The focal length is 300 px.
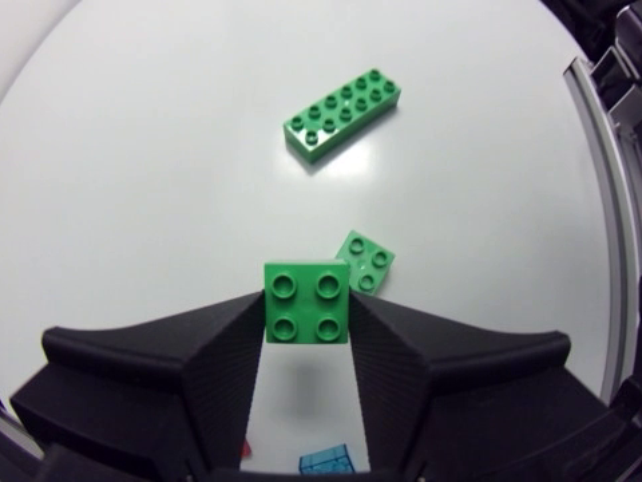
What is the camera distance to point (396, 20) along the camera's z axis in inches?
10.44

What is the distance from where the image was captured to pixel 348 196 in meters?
0.21

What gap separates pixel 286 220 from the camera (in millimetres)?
204

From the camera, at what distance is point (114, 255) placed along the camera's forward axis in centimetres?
19.4

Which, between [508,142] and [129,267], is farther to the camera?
[508,142]

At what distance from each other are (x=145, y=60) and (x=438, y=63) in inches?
12.23

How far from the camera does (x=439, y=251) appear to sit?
201mm

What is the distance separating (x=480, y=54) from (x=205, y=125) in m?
0.30

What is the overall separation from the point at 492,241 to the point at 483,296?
4.2cm

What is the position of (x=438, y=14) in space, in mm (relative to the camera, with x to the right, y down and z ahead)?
(149, -271, 274)

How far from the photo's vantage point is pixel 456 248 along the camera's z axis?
0.661ft

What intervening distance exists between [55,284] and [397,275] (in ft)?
0.91

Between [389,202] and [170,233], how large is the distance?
0.519 feet

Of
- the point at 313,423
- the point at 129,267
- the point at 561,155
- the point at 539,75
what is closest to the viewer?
the point at 313,423

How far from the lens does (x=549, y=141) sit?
22.9 cm

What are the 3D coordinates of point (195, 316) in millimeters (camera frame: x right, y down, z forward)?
(-31, 19, 70)

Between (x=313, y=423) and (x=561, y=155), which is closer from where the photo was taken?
(x=313, y=423)

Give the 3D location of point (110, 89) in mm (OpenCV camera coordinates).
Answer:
(-226, -160, 238)

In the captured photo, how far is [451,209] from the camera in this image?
209 mm

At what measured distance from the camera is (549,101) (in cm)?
24.4

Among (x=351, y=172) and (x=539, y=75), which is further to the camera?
(x=539, y=75)

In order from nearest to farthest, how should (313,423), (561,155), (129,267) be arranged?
(313,423) → (129,267) → (561,155)
